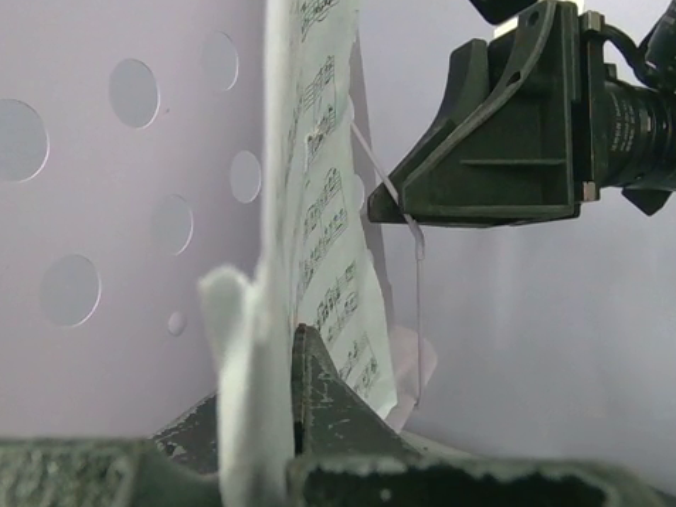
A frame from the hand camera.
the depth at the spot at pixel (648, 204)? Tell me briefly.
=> Roughly 37 cm.
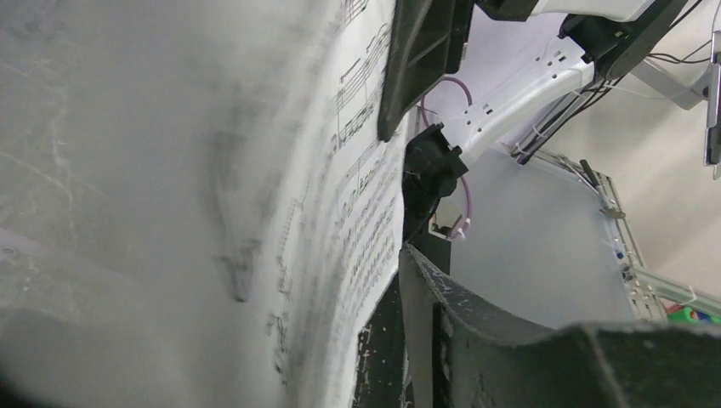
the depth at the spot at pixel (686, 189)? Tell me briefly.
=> Roughly 103 cm.
